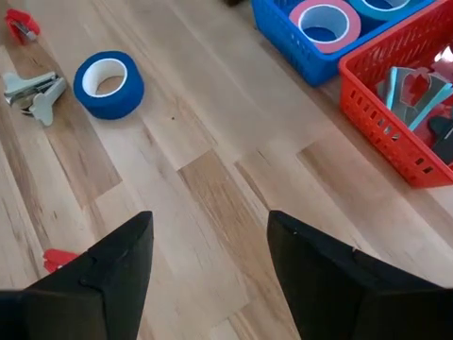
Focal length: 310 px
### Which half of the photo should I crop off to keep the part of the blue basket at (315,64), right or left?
left

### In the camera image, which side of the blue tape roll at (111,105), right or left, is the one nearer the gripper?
right

